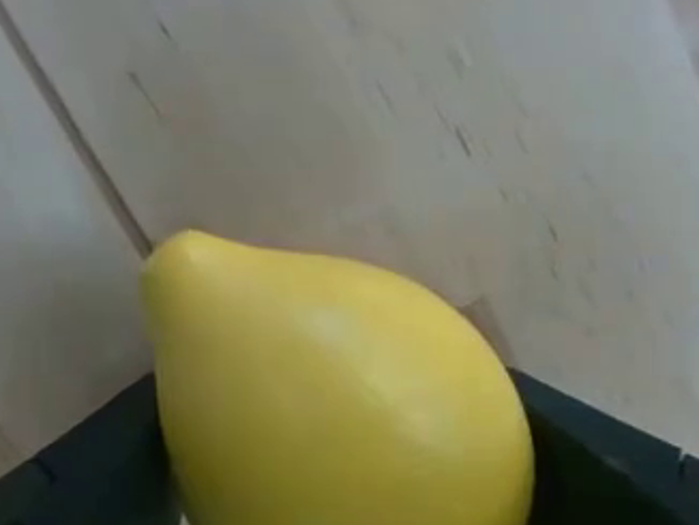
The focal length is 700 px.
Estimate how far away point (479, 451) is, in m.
0.077
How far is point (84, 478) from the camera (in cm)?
6.9
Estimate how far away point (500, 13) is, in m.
0.105
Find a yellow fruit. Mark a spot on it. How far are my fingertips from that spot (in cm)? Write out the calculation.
Where the fingertips would meet: at (356, 400), depth ≈ 10.9 cm
Yellow fruit: at (346, 431), depth ≈ 7.5 cm
Forward = object depth - fingertip depth = 7.5 - 10.9 = -3.4 cm
Right of the fingertips ≈ -0.4 cm
Down from the fingertips ≈ -0.3 cm
Distance = √(forward² + right² + down²) = √((-3.4)² + (-0.4)² + (-0.3)²) = 3.4 cm
